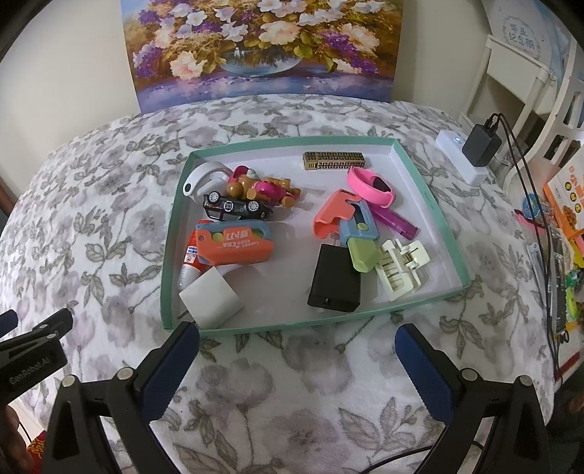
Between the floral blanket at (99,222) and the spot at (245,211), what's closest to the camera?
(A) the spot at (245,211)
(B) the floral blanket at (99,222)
(A) the spot at (245,211)
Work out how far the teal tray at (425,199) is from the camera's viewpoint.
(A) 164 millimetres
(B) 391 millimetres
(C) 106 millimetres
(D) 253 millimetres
(D) 253 millimetres
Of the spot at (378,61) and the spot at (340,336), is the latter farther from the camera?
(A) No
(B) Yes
(A) No
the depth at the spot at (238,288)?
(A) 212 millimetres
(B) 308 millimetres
(A) 212 millimetres
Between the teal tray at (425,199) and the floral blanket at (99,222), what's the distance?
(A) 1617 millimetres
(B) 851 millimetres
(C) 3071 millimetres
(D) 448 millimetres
(D) 448 millimetres
